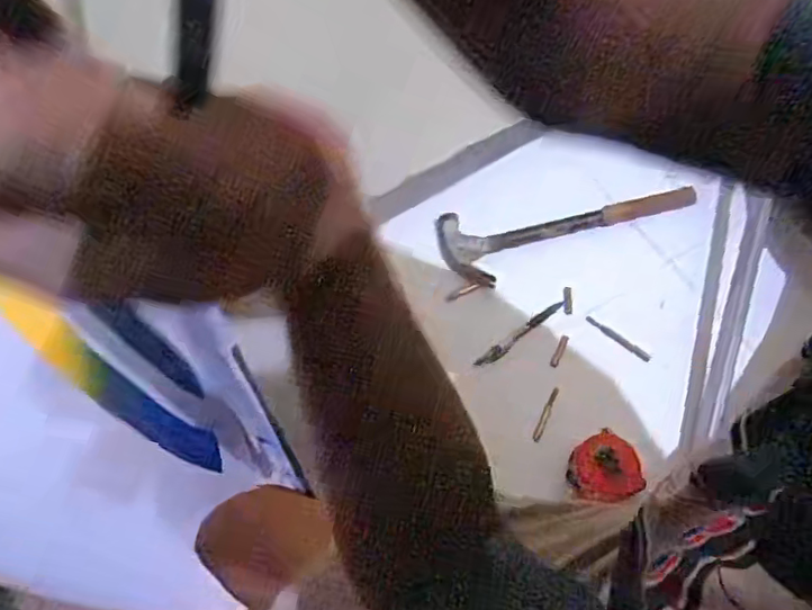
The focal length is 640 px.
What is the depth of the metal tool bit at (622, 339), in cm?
78.4
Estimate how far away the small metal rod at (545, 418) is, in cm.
74.9
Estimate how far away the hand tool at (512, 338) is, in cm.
79.2
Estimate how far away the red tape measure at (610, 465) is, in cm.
69.4
